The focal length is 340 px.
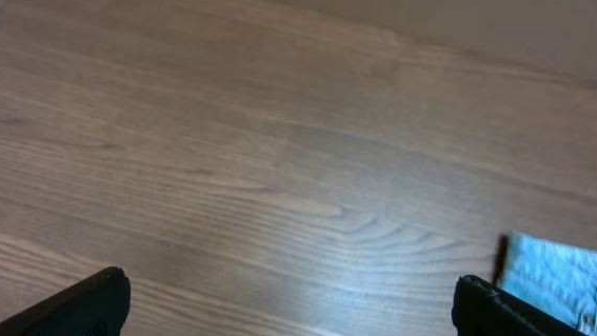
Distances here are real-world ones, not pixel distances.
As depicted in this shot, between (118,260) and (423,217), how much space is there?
0.32m

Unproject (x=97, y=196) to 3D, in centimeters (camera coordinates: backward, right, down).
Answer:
(-35.6, -21.2, 3.0)

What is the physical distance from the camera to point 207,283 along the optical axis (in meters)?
0.34

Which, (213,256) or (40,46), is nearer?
(213,256)

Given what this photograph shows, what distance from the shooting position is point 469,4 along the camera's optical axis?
0.38 m

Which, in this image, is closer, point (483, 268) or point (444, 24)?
point (483, 268)

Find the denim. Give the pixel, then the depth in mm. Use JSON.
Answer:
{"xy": [572, 285], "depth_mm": 363}

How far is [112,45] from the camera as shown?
417 mm

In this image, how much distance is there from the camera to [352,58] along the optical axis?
436 millimetres

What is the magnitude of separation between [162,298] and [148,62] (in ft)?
0.90

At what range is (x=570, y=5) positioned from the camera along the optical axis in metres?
0.35

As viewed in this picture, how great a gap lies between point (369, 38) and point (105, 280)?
1.434 feet

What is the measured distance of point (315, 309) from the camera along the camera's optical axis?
33.7 centimetres

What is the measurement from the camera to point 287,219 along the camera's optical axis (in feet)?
1.19

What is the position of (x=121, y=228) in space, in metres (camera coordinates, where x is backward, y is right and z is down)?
(-0.348, -0.182, 0.062)

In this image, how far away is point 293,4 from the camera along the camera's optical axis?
1.489 feet

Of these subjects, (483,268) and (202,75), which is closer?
(483,268)

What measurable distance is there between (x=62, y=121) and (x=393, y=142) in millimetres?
379
